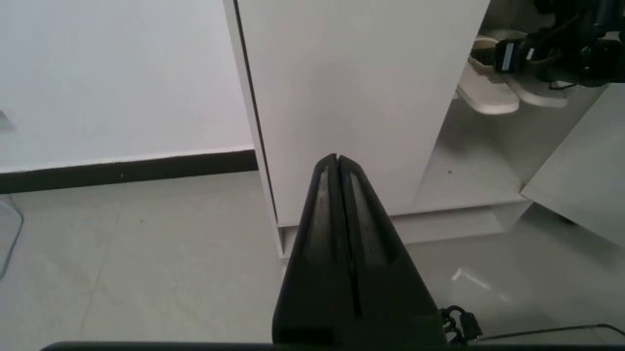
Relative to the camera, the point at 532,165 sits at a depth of 46.6 centimeters.
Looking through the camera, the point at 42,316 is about 50.7 centimeters away.
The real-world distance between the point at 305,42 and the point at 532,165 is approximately 40.2 centimeters.
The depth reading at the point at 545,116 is 43.5 centimeters.
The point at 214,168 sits 65.9 centimeters from the camera.
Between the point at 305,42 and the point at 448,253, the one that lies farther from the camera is the point at 448,253.
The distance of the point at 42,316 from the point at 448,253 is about 68.3 centimeters.
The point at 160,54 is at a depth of 48.5 centimeters.
